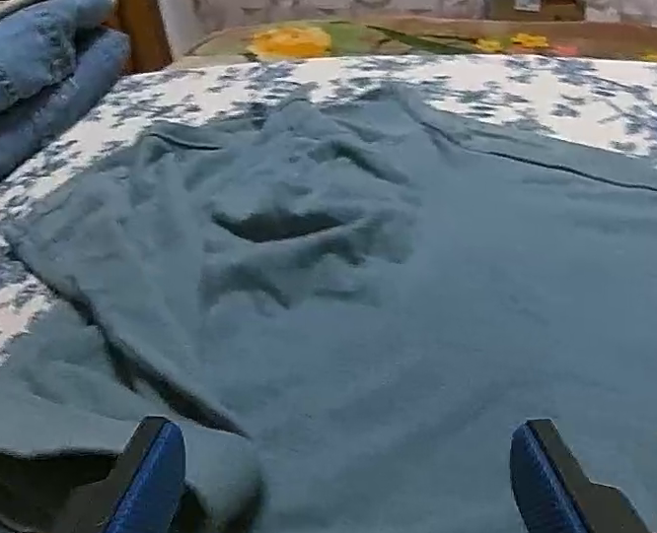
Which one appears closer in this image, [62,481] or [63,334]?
[62,481]

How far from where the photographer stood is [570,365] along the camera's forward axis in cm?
18.9

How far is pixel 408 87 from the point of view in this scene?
0.394 meters

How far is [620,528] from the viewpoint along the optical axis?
0.257 feet

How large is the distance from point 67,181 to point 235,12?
216.6 centimetres

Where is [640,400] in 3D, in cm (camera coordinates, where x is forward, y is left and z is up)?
(17.3, -9.7, -4.1)

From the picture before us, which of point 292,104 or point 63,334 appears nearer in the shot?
point 63,334

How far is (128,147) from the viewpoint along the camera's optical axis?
376mm

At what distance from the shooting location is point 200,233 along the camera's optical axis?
284 millimetres

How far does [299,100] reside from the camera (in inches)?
15.54

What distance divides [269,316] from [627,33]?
1.382 meters

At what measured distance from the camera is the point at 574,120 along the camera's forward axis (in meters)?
0.333

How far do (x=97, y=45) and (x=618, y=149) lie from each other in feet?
1.350

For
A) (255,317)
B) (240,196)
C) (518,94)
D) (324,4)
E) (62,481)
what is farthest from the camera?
(324,4)

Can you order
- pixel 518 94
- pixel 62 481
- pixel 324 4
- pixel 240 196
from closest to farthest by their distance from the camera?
pixel 62 481
pixel 240 196
pixel 518 94
pixel 324 4

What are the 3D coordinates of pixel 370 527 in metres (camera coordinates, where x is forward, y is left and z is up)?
(0.158, -0.011, -0.071)

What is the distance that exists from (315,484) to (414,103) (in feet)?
0.822

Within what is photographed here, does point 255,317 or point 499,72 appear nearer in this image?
point 255,317

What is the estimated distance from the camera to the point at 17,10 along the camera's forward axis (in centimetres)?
41.6

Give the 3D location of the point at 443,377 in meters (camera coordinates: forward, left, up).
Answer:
(0.195, -0.037, -0.036)

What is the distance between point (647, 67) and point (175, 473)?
42.1 cm

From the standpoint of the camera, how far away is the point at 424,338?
21.0 centimetres

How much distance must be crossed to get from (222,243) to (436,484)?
0.495ft
